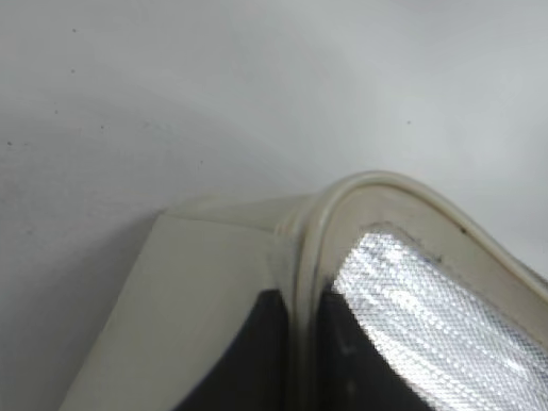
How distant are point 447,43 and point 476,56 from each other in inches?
0.90

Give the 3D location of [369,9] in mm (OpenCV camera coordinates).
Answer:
(57, -117, 308)

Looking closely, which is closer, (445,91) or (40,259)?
(40,259)

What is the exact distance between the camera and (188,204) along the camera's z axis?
25.8 centimetres

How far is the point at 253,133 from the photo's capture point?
0.28 m

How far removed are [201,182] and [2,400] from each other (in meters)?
0.13

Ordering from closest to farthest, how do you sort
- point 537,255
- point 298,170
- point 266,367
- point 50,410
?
point 266,367 < point 50,410 < point 298,170 < point 537,255

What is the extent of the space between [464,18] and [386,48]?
6.4 centimetres

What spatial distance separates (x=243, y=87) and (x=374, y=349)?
208 millimetres

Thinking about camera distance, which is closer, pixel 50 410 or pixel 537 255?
pixel 50 410

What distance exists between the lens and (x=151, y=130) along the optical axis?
10.23 inches

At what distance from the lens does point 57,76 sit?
24.8 cm

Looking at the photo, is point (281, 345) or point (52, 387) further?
point (52, 387)

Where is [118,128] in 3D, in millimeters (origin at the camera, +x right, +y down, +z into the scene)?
(-75, -37, 255)

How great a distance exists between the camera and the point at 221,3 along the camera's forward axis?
0.911 ft

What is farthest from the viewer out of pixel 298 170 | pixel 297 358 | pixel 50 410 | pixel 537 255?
pixel 537 255

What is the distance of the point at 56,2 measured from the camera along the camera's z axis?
0.25 meters

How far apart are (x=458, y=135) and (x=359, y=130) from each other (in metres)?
0.07

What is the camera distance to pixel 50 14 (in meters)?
0.25

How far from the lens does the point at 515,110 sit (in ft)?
1.11

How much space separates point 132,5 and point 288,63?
8.6cm

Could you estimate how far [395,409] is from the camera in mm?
74

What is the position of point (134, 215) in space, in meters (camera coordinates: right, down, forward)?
(-0.067, 0.005, 0.254)
